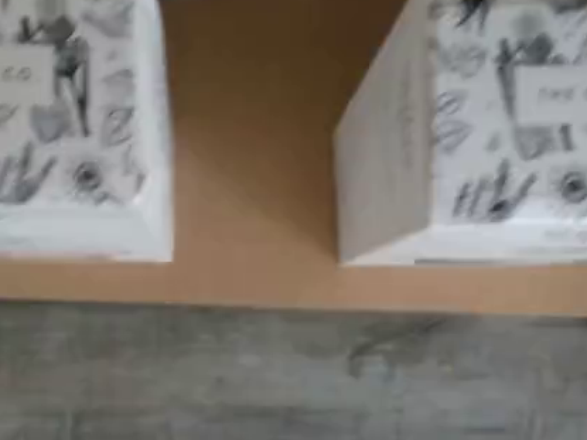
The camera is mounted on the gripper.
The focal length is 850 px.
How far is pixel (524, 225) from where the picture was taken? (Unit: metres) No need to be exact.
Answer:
roughly 0.22 m
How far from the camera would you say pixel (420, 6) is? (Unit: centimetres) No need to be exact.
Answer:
roughly 23 cm
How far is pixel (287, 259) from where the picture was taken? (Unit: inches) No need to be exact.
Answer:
roughly 16 in
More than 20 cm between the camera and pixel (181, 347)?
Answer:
yes
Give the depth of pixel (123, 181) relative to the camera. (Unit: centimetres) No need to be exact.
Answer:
roughly 21 cm
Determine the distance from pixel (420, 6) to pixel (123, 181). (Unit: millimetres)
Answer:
roughly 88 mm
